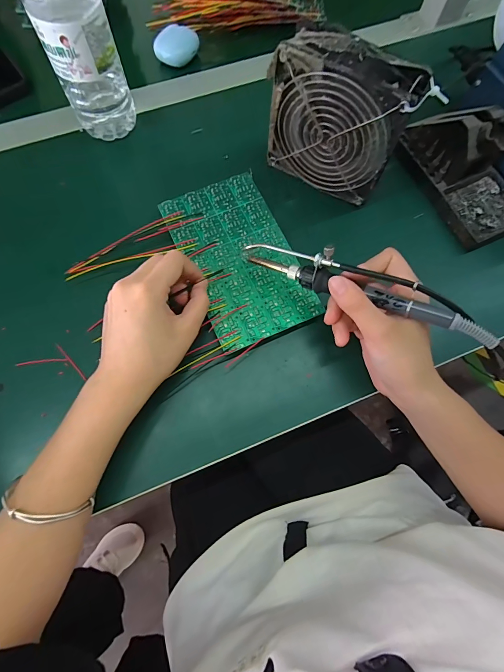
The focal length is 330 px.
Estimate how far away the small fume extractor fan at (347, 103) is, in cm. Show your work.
Opposite edges: (296, 32), (447, 103)
Physical size ≈ 15.7 cm
Size in the image = √((447 - 296)² + (103 - 32)²) = 167 px
Distance from the camera = focal length · physical size / size in the image = 330 · 15.7 / 167 = 31.0 cm
